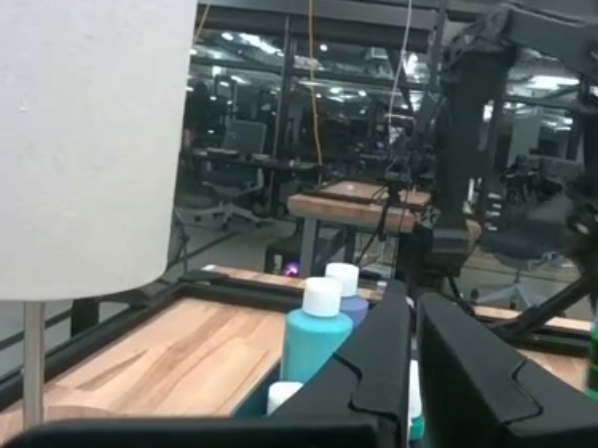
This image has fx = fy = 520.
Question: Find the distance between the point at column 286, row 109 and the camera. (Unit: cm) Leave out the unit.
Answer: 380.1

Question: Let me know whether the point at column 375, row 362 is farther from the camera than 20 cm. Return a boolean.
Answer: False

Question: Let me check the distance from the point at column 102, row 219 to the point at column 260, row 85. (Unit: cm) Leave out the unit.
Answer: 367.3

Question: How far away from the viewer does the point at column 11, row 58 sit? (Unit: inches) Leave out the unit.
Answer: 10.4

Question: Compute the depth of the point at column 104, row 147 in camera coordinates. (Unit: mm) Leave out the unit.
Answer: 290

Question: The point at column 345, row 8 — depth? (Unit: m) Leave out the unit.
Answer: 3.616

